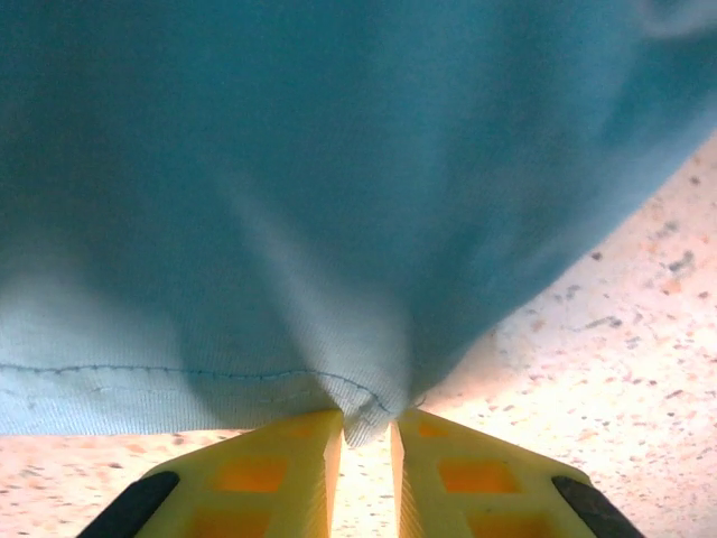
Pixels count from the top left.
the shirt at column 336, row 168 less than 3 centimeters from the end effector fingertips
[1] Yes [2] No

[2]

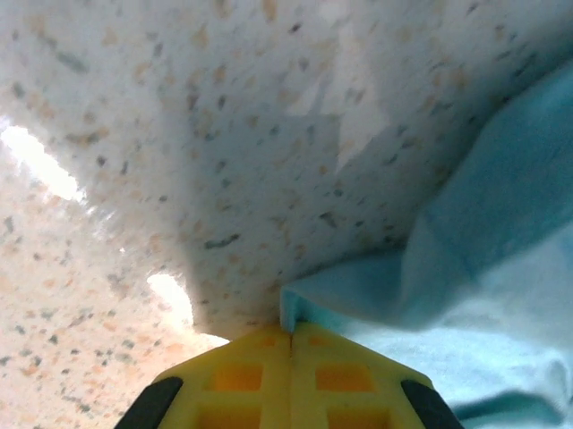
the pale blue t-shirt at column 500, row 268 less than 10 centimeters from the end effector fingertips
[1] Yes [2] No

[1]

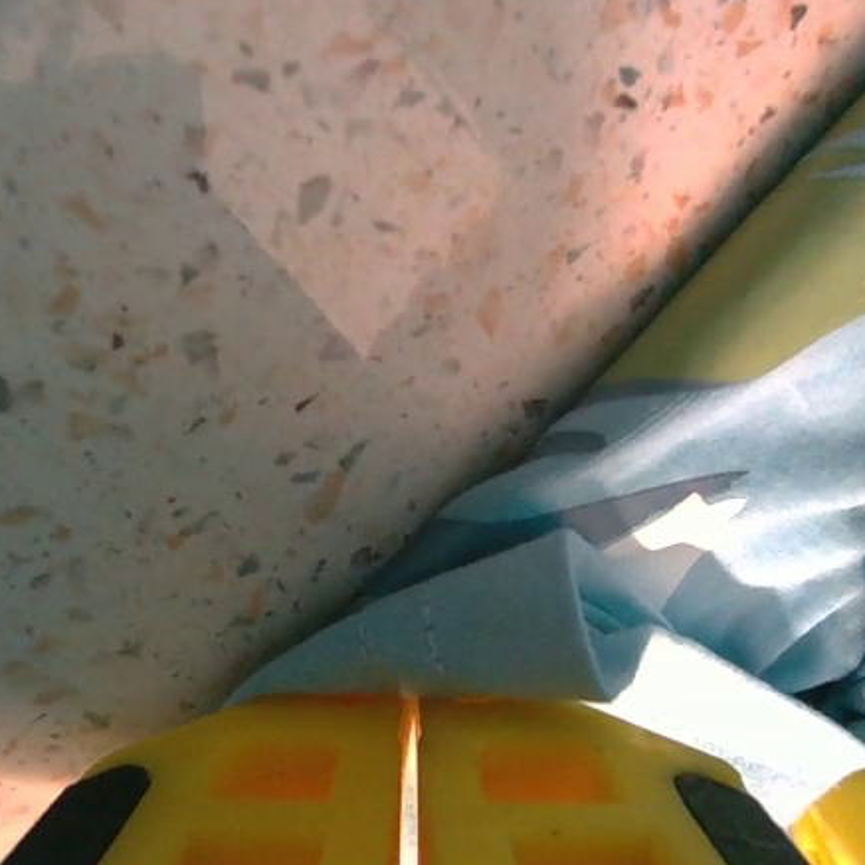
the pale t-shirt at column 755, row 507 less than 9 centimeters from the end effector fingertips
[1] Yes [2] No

[1]

